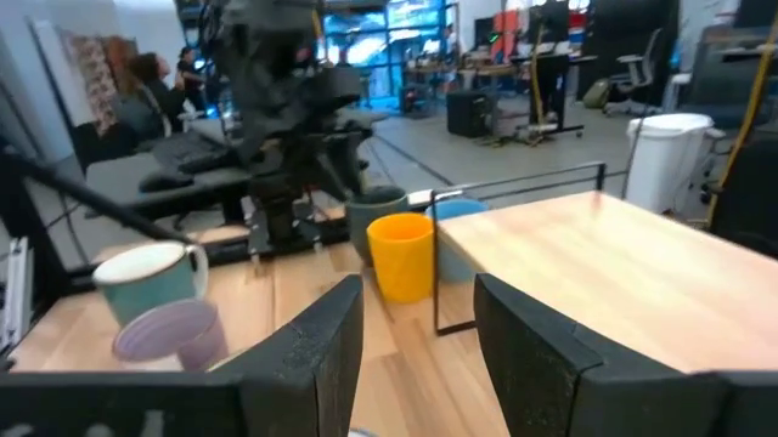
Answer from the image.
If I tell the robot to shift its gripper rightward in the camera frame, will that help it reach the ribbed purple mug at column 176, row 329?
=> no
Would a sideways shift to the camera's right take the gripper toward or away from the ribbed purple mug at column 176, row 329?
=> away from
